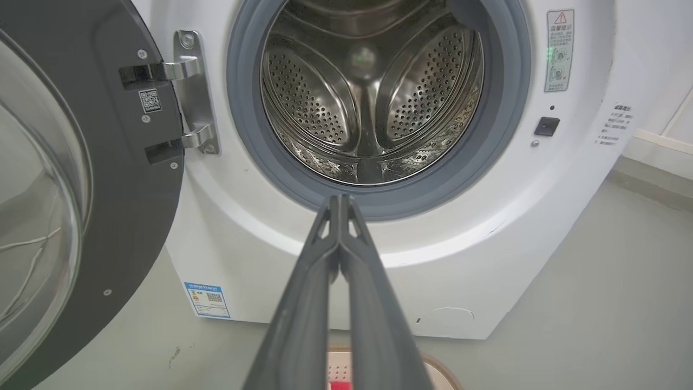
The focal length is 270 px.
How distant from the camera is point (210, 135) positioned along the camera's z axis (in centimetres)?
33.5

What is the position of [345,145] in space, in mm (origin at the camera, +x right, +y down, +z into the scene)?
(2, -125, 764)

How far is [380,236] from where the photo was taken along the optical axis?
42.3cm

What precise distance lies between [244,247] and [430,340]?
0.444 m

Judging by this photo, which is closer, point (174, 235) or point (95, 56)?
point (95, 56)

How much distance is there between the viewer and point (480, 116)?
0.348 metres

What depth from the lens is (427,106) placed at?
69.7cm

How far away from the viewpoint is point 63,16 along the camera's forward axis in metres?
0.181

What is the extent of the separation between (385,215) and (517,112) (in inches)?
8.39

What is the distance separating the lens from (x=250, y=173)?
0.370m

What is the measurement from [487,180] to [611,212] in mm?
1115

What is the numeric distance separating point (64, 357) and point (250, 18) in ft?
1.351

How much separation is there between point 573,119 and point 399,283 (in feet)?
1.098

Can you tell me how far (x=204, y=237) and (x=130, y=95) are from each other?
24.2 centimetres

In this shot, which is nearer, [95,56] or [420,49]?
[95,56]

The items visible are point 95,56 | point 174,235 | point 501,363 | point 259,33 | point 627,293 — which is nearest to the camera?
point 95,56

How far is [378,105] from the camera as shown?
2.299 ft

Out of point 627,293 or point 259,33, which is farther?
point 627,293

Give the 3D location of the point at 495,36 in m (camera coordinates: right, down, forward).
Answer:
(0.159, -0.161, 0.272)

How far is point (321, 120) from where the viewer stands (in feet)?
2.405

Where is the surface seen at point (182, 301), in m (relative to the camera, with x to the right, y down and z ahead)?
(-0.375, 0.261, 0.607)

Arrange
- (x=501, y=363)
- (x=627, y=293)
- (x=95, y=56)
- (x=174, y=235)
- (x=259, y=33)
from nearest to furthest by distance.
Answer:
(x=95, y=56) < (x=259, y=33) < (x=174, y=235) < (x=501, y=363) < (x=627, y=293)

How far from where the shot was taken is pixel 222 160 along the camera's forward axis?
36.0 cm
